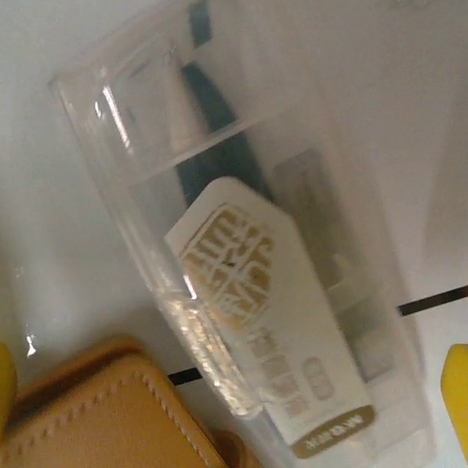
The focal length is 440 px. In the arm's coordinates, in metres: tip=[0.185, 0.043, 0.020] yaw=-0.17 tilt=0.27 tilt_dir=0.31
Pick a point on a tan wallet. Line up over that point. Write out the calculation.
Tan wallet: pixel (102, 413)
Going straight down, the gripper lands at: (227, 365)
Offset right in the image ≈ -0.027 m
Offset up in the image ≈ -0.008 m
Image right, in the arm's axes = (cos(yaw), sin(yaw)) = (cos(-0.17), sin(-0.17)) = (0.986, -0.169)
Image up, in the arm's axes = (-sin(yaw), cos(yaw)) = (0.169, 0.986)
Move = offset right * image right + offset up * image up = -0.027 * (0.986, -0.169) + (-0.008) * (0.169, 0.986) = (-0.028, -0.003) m
Goal = tip + move = (0.185, 0.043) + (-0.028, -0.003) = (0.157, 0.040) m
Length of the move = sqrt((-0.028)^2 + (-0.003)^2) = 0.028 m
Lined up already (within 0.02 m)? 0.028 >= 0.02, so no
